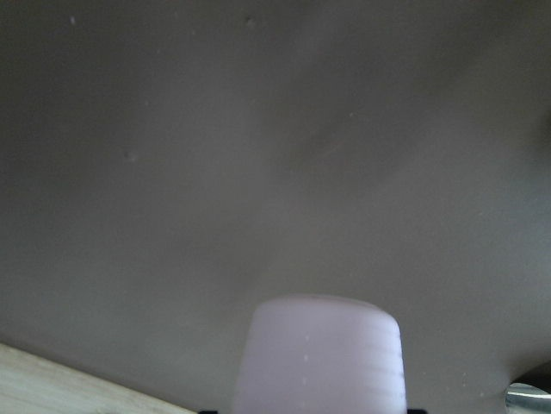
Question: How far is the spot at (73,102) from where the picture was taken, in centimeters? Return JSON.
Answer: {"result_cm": 19.5}

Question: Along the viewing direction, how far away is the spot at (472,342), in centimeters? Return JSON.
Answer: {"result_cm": 32.6}

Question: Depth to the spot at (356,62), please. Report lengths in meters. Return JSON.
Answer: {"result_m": 0.189}

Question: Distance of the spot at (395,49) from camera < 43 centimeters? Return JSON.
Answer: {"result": true}

